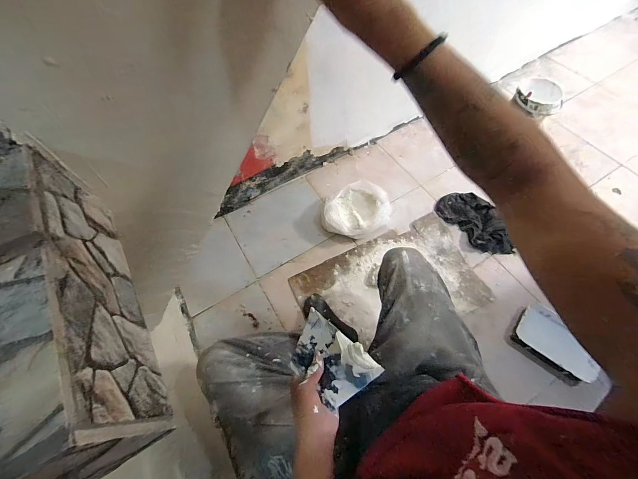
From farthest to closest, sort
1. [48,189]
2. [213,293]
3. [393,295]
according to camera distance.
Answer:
1. [213,293]
2. [393,295]
3. [48,189]

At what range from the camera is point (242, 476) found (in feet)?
2.646

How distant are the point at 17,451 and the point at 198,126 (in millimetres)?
354

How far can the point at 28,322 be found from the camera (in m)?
0.198

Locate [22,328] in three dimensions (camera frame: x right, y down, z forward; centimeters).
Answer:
(-20.6, 6.2, 19.7)

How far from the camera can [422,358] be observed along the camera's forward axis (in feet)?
1.746

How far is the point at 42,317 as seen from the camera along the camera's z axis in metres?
0.198

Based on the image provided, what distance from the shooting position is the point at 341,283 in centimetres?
104.0

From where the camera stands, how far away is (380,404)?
46.2cm

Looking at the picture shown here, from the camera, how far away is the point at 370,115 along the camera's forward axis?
1.193 m

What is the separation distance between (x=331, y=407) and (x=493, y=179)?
1.232 ft

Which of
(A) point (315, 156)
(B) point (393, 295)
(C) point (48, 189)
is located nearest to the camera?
(C) point (48, 189)

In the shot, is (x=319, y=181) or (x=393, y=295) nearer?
(x=393, y=295)

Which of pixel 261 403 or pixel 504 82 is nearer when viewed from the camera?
pixel 261 403

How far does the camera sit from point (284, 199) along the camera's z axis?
4.108 feet

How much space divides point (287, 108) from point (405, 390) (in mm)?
923

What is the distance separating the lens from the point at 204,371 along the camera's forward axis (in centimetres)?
56.7

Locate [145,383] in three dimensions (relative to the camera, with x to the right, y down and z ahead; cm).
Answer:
(-16.0, 13.3, 26.0)

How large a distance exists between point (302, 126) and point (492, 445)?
1058 mm

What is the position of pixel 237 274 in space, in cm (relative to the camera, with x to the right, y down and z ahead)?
(-31.4, 13.6, 108.9)

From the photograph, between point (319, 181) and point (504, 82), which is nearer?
point (319, 181)

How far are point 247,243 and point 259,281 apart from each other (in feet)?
0.552

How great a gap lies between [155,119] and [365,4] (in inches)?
10.51
